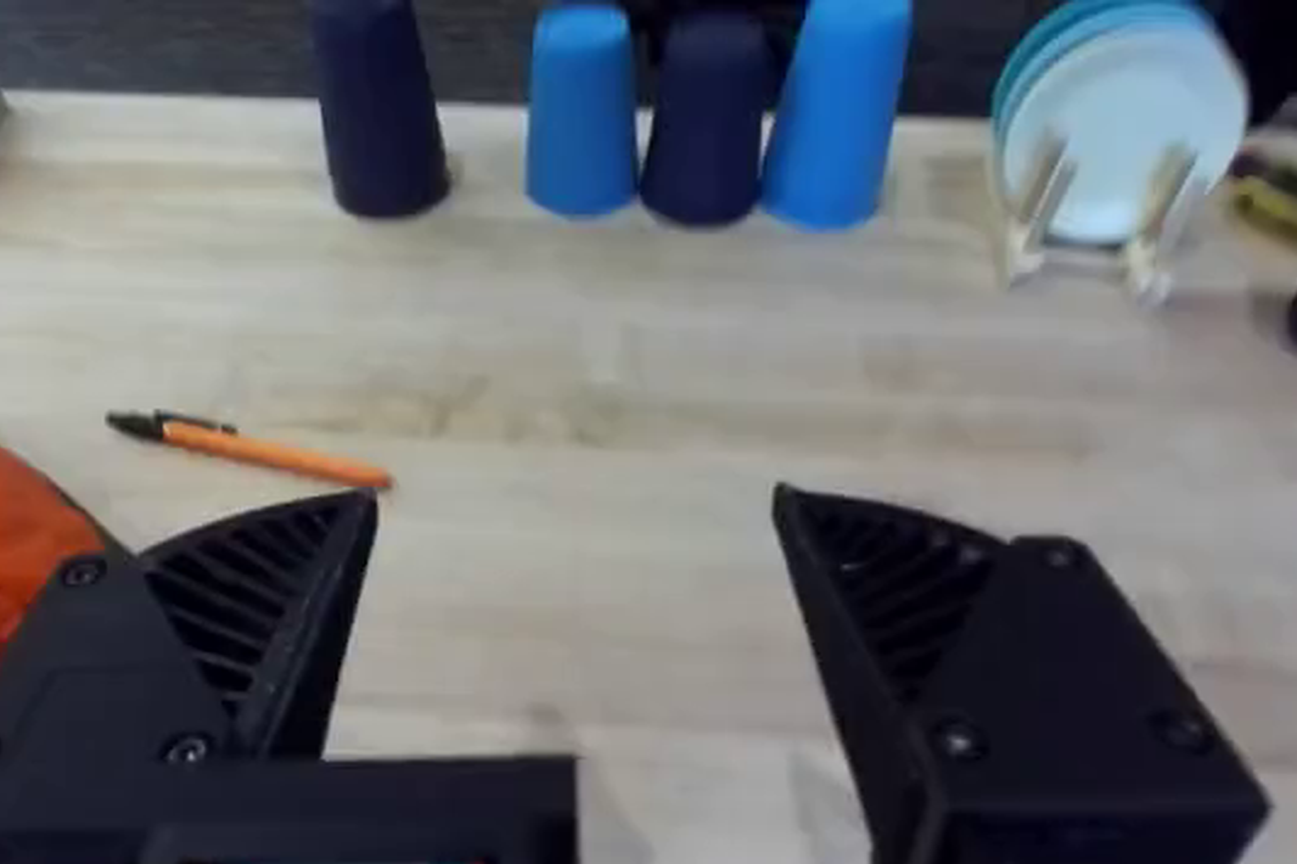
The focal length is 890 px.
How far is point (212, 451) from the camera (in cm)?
42.6
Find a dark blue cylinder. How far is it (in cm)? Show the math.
Pixel: (371, 69)
Edges: (322, 113), (430, 97)
Size in the image = sqrt((430 - 322)^2 + (113 - 97)^2) = 109 px
Physical size ≈ 6.3 cm
Depth = focal length * physical size / size in the image = 890 * 6.3 / 109 = 51.4 cm
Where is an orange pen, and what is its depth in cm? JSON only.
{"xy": [193, 434], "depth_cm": 42.6}
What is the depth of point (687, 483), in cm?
41.6
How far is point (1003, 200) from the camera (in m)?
0.525
